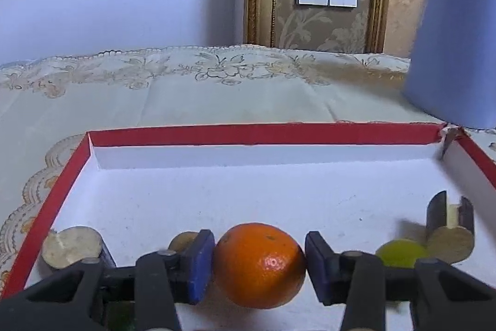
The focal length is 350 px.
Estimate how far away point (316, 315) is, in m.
0.162
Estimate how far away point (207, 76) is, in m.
0.443
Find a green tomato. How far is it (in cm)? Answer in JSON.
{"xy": [401, 253], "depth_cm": 16.1}
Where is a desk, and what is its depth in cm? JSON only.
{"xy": [225, 93], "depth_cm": 40.4}
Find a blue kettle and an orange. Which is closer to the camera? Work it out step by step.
Blue kettle: at (475, 36), depth ≈ 32.1 cm
Orange: at (259, 265), depth ≈ 12.9 cm
Depths: 12.9 < 32.1
Closer: orange
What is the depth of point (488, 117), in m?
0.358
